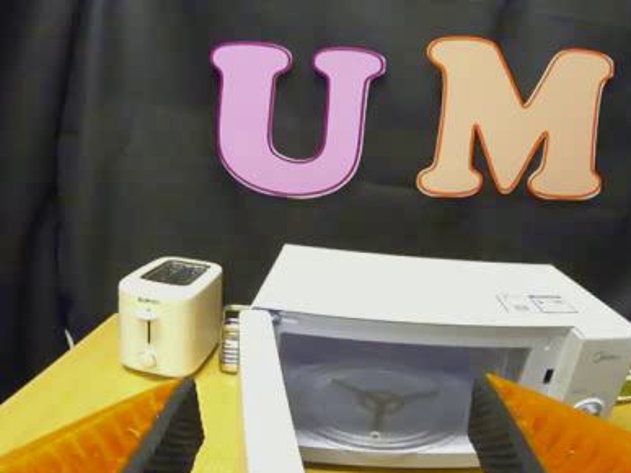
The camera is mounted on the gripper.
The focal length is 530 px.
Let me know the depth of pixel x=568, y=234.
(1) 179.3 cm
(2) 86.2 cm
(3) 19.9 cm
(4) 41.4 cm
(2)
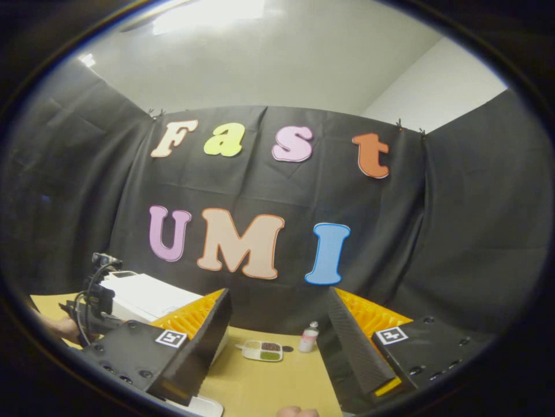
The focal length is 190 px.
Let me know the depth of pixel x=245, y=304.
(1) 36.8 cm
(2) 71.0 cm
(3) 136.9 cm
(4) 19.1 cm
(2)
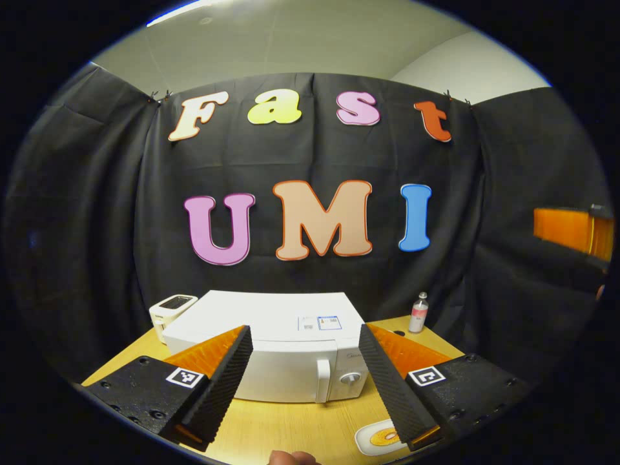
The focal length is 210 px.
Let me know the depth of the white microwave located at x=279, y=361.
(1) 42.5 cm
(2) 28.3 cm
(2)
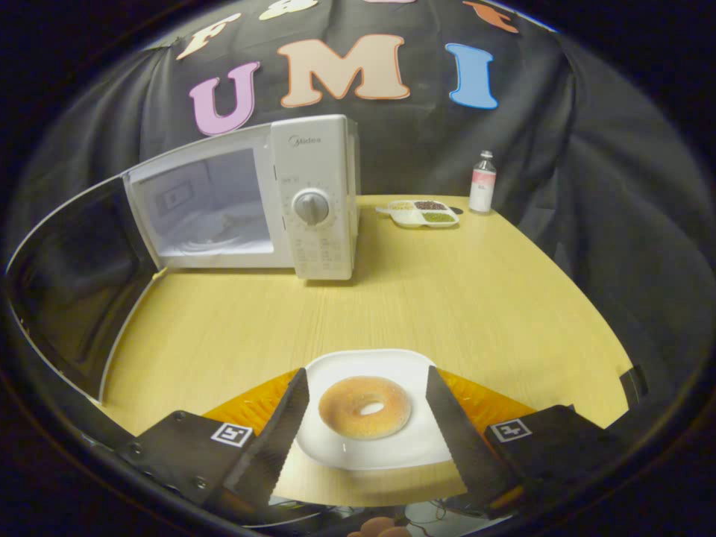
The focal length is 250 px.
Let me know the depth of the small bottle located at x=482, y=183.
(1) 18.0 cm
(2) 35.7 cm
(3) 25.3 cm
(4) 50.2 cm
(4)
